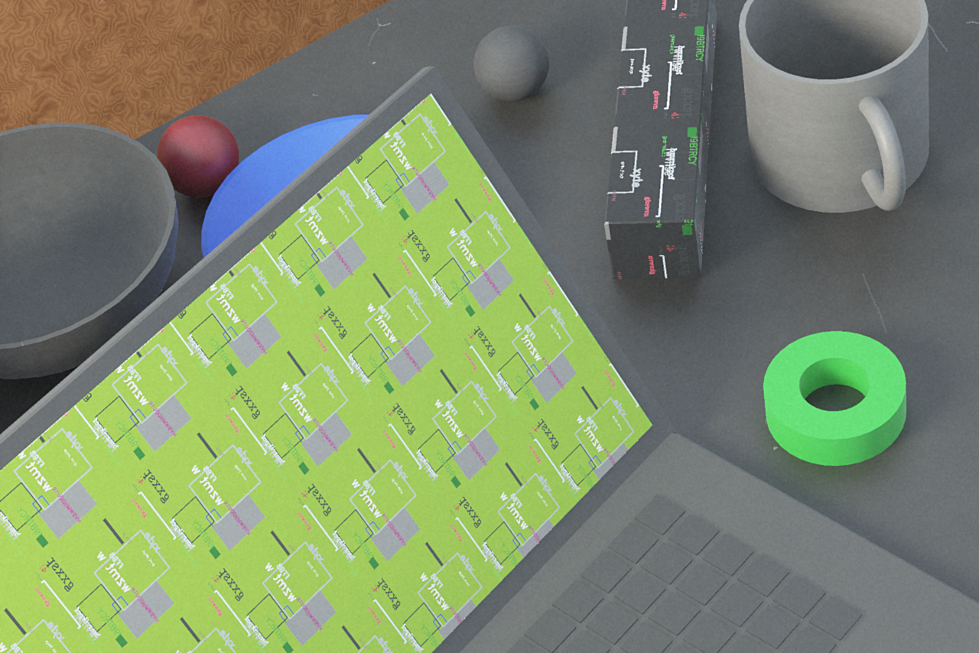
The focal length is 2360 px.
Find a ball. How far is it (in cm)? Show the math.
Position in the image: (511, 63)
Opposite edges: (484, 90), (537, 37)
Apparent size = sqrt((537 - 484)**2 + (90 - 37)**2) = 75 px
Real size ~ 3.9 cm
Depth = focal length * real size / apparent size = 2360 * 3.9 / 75 = 122.7 cm
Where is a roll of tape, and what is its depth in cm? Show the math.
Position in the image: (841, 427)
Opposite edges: (765, 404), (906, 392)
Apparent size = sqrt((906 - 765)**2 + (404 - 392)**2) = 142 px
Real size ~ 6.3 cm
Depth = focal length * real size / apparent size = 2360 * 6.3 / 142 = 104.7 cm
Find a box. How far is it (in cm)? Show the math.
Position in the image: (661, 140)
Opposite edges: (612, 136), (708, 142)
Apparent size = sqrt((708 - 612)**2 + (142 - 136)**2) = 96 px
Real size ~ 4.8 cm
Depth = focal length * real size / apparent size = 2360 * 4.8 / 96 = 118.0 cm
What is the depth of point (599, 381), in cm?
105.6
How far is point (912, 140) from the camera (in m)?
1.15
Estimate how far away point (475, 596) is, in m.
1.02
